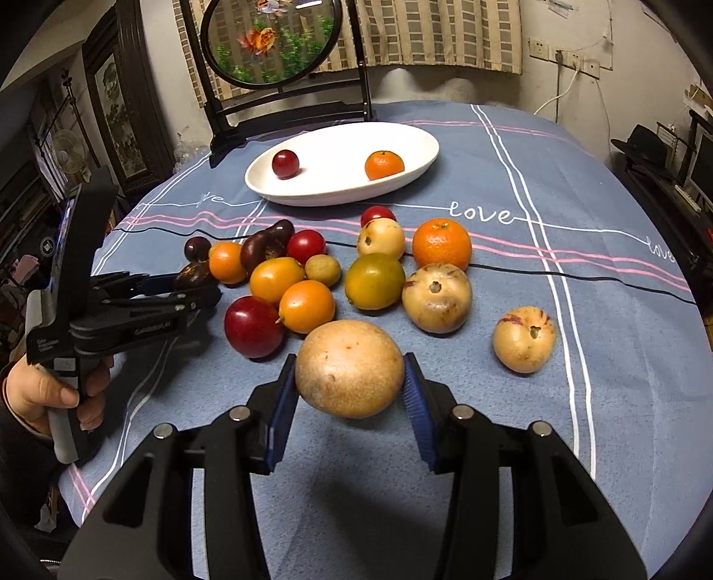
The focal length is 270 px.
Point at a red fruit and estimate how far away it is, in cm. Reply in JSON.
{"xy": [285, 164], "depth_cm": 32.5}
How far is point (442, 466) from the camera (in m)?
0.061
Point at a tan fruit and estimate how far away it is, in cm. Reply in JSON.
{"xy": [350, 368], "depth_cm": 9.8}
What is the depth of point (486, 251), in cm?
20.7
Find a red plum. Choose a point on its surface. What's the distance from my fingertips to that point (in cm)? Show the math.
Where the fingertips would meet: at (355, 367), depth ≈ 12.9 cm
Red plum: at (253, 327), depth ≈ 16.0 cm
Ahead = object depth - fingertip depth = 16.0 - 12.9 = 3.1 cm
Right of the fingertips ≈ -6.2 cm
Down from the fingertips ≈ -1.5 cm
Distance = √(ahead² + right² + down²) = √(3.1² + (-6.2)² + (-1.5)²) = 7.1 cm
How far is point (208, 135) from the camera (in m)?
1.184
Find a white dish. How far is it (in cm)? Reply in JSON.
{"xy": [415, 150], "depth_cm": 32.9}
